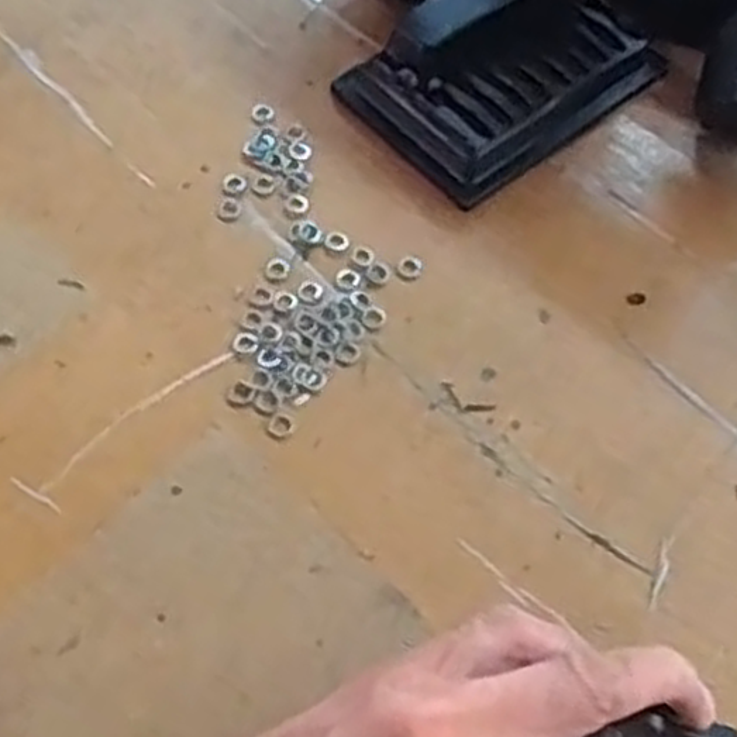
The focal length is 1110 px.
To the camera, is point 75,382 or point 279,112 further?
point 279,112

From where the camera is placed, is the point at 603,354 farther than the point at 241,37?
No

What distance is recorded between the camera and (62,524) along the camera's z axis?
0.319m

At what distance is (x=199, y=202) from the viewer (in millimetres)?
384

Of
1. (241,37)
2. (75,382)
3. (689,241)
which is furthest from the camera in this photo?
(241,37)

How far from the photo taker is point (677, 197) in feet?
1.300

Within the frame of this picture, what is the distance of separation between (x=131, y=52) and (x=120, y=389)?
14.6cm

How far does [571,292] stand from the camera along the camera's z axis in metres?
0.373

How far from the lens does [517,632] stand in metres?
0.271

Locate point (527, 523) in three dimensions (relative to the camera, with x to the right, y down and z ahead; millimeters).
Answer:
(47, 46, 327)

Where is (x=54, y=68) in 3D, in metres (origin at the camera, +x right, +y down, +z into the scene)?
(-0.116, -0.110, 0.409)

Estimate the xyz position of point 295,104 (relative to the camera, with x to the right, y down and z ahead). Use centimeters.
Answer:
(-2.7, -9.7, 41.0)

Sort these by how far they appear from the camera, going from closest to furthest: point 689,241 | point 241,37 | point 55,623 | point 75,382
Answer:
point 55,623, point 75,382, point 689,241, point 241,37

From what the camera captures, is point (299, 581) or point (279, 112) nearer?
point (299, 581)

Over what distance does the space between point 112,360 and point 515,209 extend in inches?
5.83

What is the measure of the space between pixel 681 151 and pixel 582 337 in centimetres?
9.4

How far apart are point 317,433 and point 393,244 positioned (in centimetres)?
7.7

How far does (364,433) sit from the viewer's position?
341 millimetres

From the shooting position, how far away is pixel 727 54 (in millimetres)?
376

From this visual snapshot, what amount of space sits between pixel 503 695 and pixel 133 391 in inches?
6.11

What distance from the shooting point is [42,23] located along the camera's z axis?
0.419m

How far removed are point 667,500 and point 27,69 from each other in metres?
0.272

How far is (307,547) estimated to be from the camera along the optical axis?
32.2cm
